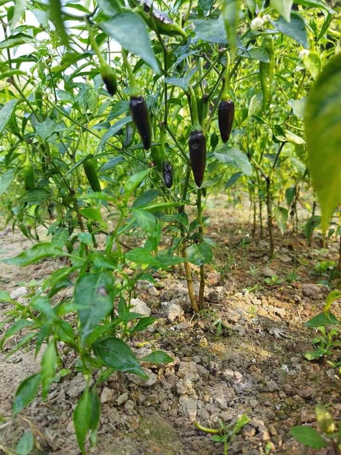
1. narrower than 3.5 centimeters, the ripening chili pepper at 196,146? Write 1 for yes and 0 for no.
1
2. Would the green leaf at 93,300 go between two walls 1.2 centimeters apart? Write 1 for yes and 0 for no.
0
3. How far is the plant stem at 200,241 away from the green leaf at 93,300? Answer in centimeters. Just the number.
19.5
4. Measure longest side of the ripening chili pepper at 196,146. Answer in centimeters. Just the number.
9.0
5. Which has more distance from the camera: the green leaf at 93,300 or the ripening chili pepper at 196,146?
ripening chili pepper
